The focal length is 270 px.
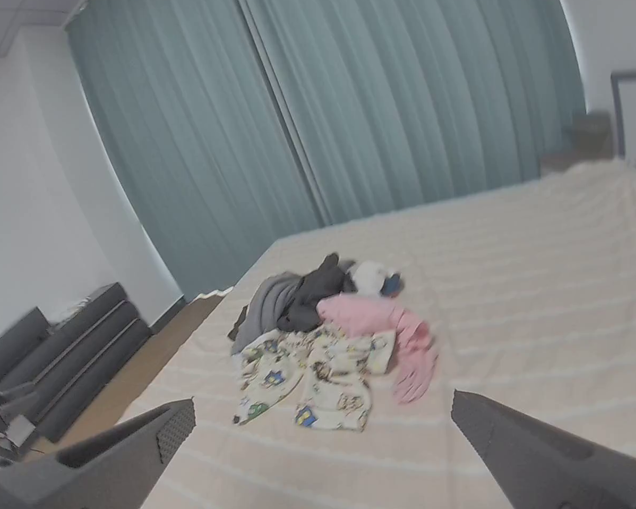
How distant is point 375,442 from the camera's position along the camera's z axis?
37.6cm

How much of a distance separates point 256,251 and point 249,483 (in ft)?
5.631

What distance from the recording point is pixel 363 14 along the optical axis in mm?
1161

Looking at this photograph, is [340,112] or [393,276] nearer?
[393,276]

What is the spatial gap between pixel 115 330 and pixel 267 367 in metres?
1.937

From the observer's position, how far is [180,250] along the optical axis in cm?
217.1

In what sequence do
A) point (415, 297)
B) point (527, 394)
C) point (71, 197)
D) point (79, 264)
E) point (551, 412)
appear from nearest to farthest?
point (551, 412) < point (527, 394) < point (415, 297) < point (71, 197) < point (79, 264)

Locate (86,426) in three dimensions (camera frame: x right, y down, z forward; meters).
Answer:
(-1.479, 1.080, 1.223)

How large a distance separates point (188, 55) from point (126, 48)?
62.2cm

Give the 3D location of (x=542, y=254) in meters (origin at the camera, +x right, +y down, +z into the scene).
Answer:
(0.611, -0.005, 0.620)

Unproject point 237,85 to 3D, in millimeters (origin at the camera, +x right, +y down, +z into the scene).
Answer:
(-484, -1028, 1481)

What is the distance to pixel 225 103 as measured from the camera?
5.080ft

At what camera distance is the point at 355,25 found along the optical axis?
3.937 feet

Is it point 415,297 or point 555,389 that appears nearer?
point 555,389

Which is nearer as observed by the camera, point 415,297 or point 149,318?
point 415,297

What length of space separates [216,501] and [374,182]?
1569 millimetres

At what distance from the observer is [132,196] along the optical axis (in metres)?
2.035

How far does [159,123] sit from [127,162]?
0.498 meters

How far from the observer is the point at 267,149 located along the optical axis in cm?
163.3

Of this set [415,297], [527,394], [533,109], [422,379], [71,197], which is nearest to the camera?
[527,394]

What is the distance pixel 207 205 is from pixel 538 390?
2.051 m

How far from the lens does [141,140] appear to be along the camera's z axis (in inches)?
70.50

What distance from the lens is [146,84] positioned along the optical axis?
5.195 ft
